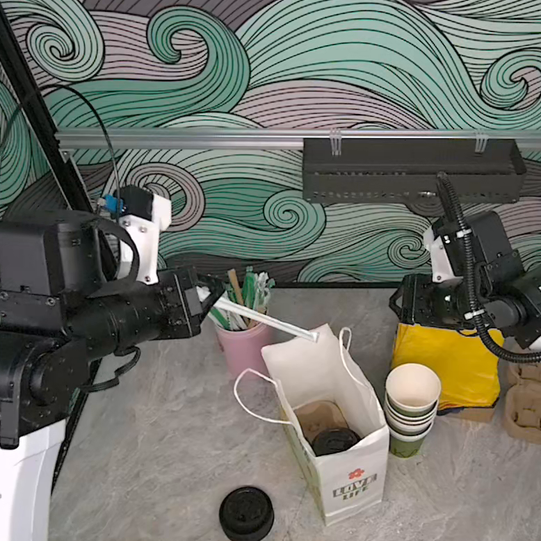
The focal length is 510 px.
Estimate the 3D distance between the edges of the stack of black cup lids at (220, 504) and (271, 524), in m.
0.092
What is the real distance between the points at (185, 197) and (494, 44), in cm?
67.3
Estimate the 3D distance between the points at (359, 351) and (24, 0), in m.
0.849
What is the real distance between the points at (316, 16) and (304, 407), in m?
0.675
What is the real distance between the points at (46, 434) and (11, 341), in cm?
7.0
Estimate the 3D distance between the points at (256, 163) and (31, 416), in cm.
78.6
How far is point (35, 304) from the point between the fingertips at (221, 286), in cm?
22.1
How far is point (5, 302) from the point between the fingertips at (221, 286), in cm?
22.9
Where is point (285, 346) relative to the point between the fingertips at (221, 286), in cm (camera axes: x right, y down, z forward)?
4.9, 7.7, 23.2
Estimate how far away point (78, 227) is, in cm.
38.0
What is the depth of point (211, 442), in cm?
96.8
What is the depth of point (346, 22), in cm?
83.4
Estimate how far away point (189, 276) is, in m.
0.471
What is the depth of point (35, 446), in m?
0.348
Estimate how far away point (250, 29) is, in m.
0.840
